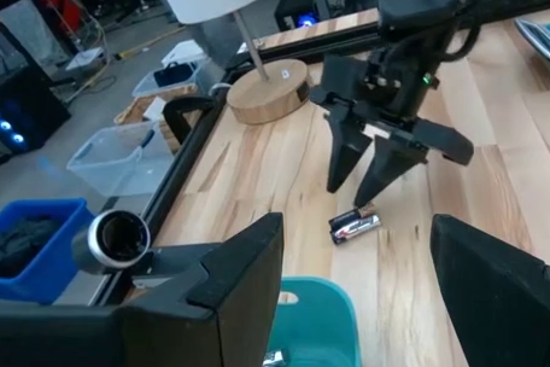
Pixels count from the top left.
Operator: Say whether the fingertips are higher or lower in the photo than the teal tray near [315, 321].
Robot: In the photo, the fingertips appear higher than the teal tray near [315, 321].
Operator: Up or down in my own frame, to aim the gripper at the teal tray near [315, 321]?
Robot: Move the gripper down.
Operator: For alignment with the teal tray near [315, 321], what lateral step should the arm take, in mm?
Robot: Around 16 mm to the left.
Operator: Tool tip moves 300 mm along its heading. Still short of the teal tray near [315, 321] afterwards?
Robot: No.
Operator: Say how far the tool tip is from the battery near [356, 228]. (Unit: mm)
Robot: 273 mm away.
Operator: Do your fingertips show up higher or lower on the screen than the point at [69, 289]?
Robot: The fingertips are higher in the picture.
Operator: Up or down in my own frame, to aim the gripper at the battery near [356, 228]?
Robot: Move the gripper down.
